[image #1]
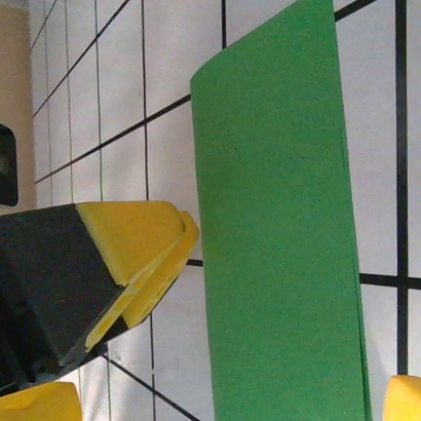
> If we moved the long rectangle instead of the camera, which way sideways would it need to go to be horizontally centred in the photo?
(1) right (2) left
(2)
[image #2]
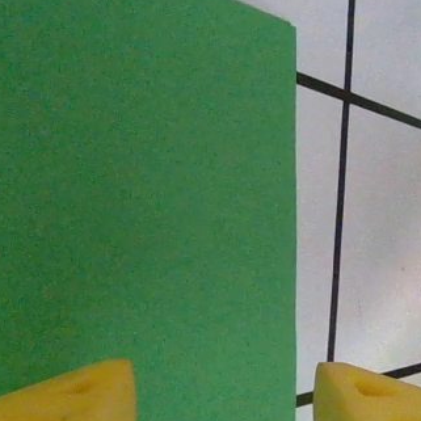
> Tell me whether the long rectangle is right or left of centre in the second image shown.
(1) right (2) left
(2)
